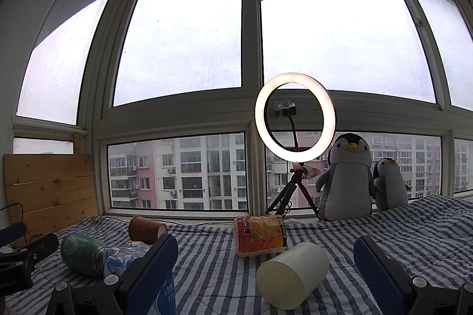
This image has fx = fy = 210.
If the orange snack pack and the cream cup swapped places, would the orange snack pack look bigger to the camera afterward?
Yes.

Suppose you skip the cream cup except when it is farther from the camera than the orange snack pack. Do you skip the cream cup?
Yes.

